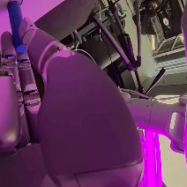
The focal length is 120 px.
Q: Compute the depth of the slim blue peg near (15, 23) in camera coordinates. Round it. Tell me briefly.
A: Approximately 10 centimeters.
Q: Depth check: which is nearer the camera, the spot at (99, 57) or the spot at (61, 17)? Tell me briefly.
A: The spot at (61, 17) is closer.
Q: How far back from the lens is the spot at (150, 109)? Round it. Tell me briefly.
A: The camera is 43 centimeters from the spot at (150, 109).
